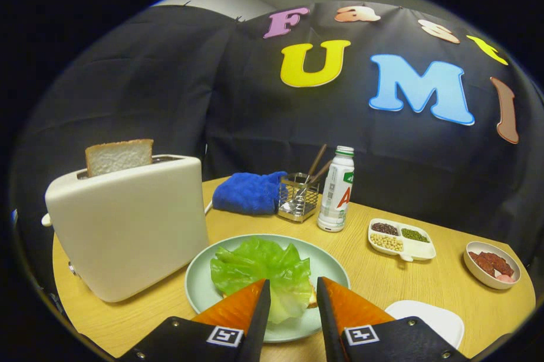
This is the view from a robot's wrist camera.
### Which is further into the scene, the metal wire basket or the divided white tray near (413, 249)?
metal wire basket

